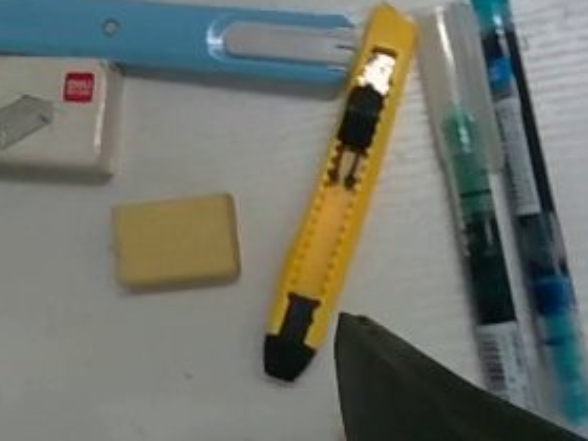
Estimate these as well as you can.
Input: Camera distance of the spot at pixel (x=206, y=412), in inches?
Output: Approximately 8.9 in
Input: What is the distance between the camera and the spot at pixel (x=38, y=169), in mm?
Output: Approximately 237 mm
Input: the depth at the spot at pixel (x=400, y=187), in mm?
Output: Approximately 229 mm
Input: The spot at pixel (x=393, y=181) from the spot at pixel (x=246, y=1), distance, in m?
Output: Approximately 0.065 m
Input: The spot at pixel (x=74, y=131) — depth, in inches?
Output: Approximately 8.7 in
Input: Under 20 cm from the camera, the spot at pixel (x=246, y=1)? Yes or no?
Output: No
